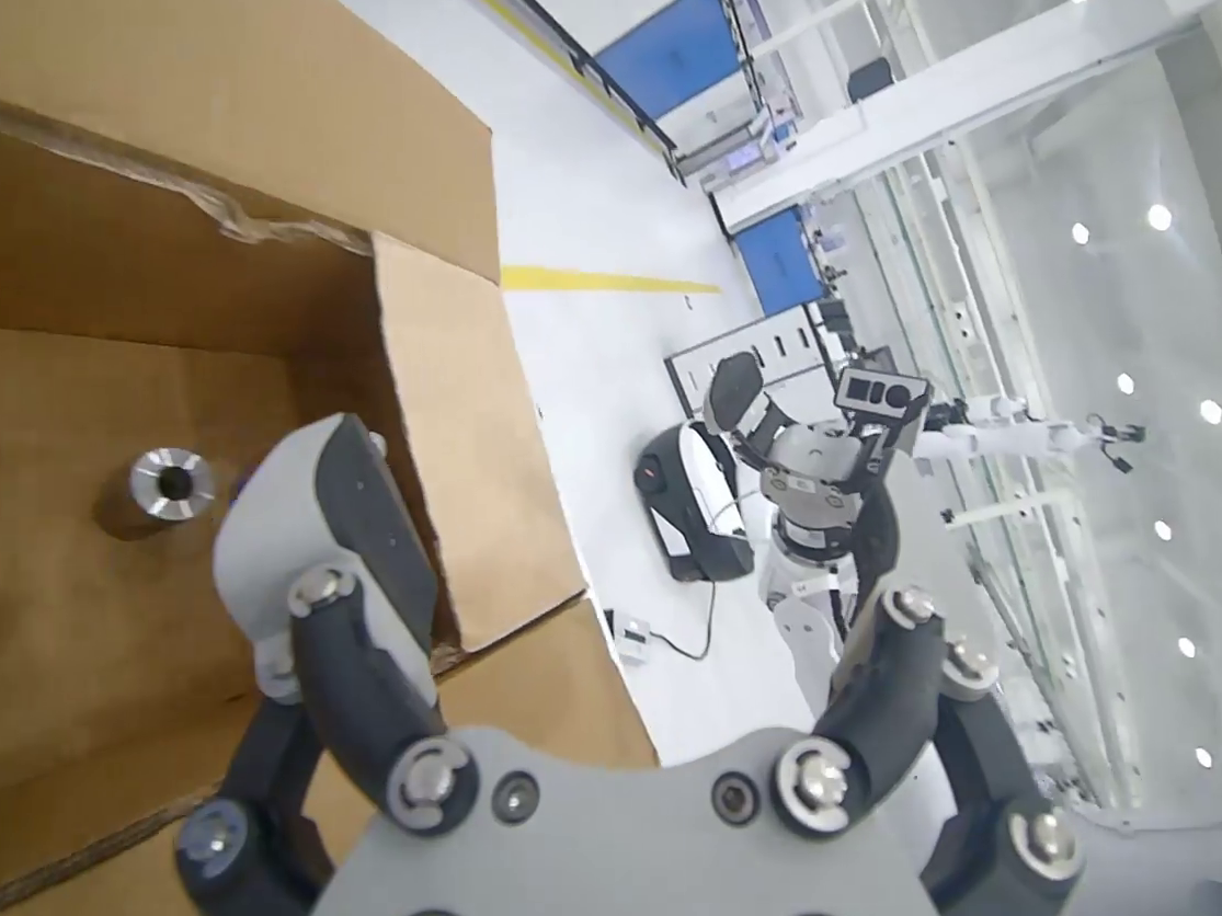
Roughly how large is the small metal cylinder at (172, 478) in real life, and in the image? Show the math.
True size ≈ 3.9 cm
Edge pixels: (172, 447), (172, 524)
Size in pixels = 524 − 447 = 77 px
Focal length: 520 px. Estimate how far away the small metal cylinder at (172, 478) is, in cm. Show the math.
Depth = focal length × true size / size in pixels = 520 × 3.9 / 77 = 26.3 cm
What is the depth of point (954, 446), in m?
1.85
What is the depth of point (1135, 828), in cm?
35.6
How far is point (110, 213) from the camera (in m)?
0.21
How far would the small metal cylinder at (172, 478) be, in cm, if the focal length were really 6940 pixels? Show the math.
Depth = focal length × true size / size in pixels = 6940 × 3.9 / 77 = 351.5 cm
